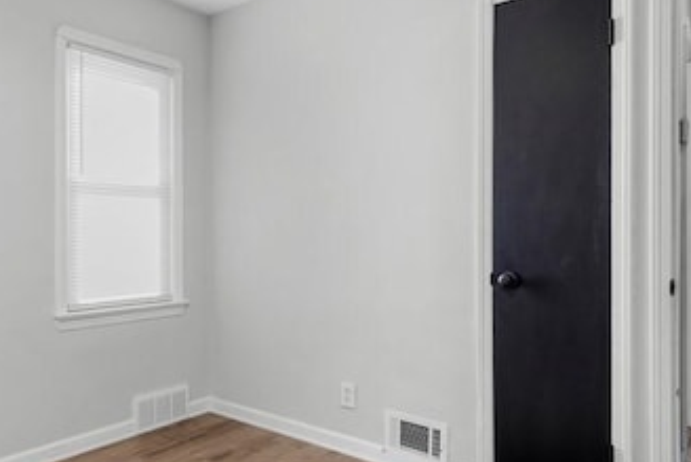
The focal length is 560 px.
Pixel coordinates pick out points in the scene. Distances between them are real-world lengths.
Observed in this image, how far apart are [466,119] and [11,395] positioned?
258 centimetres

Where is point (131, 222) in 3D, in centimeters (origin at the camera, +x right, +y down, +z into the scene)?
(-131, -5, 320)

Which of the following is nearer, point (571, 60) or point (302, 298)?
point (571, 60)

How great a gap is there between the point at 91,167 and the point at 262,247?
3.78 feet

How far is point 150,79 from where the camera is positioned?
10.9 feet

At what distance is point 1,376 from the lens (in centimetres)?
242

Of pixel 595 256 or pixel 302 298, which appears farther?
pixel 302 298

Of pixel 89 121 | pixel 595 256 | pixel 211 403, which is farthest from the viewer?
pixel 211 403

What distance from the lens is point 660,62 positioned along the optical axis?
2.42 metres

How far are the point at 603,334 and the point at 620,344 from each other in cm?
7

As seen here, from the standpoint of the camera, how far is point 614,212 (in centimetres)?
247

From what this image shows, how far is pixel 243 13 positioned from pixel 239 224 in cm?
136

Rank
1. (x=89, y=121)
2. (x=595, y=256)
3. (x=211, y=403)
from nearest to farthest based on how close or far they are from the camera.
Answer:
(x=595, y=256), (x=89, y=121), (x=211, y=403)

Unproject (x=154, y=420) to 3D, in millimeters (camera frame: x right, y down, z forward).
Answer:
(-1180, 1169, 3224)

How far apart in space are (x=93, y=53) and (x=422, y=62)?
1.77 meters

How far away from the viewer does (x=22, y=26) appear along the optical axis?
2.56 m

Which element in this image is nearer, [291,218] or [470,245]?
[470,245]

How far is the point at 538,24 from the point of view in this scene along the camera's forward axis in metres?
2.64

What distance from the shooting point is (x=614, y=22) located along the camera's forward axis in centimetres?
249

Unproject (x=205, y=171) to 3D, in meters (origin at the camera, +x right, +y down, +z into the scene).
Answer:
(-0.97, -0.40, 3.69)

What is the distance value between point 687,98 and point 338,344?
210cm

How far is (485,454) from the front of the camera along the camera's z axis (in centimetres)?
271

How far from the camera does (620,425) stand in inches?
96.0
